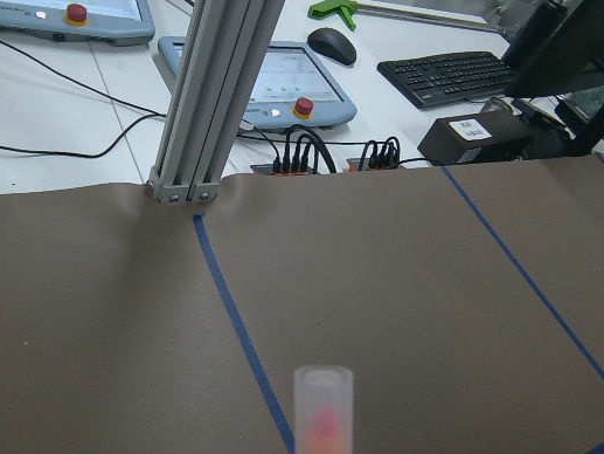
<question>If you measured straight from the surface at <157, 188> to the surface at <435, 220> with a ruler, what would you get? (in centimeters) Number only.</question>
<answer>35.6</answer>
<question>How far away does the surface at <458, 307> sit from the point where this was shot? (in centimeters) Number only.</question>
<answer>60.8</answer>
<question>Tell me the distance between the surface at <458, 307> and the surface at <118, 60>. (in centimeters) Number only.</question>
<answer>63.2</answer>
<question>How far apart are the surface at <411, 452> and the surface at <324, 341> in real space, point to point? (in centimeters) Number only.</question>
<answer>12.1</answer>
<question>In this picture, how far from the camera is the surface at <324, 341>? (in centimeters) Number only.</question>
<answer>50.8</answer>
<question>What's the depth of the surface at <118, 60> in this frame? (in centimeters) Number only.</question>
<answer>85.3</answer>
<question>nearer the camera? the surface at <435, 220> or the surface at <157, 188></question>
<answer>surface at <157, 188></answer>
